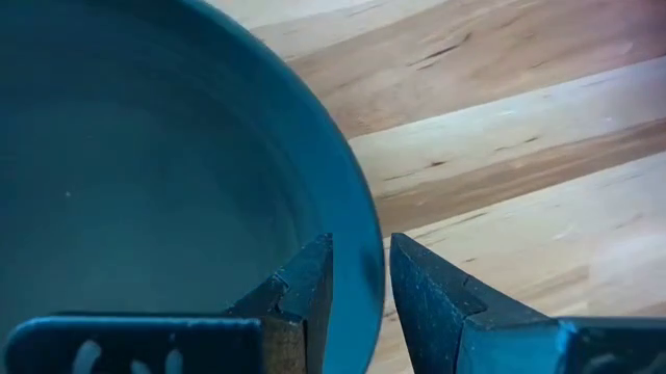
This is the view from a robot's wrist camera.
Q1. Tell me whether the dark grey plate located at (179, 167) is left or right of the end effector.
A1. left

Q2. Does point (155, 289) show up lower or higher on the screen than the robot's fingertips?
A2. lower

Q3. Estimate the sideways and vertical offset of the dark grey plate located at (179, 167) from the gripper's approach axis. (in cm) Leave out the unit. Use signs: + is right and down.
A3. -6.5, -2.2

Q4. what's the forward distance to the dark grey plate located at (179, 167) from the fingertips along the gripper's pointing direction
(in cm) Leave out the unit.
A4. 1.8

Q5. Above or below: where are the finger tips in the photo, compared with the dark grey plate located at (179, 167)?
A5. below

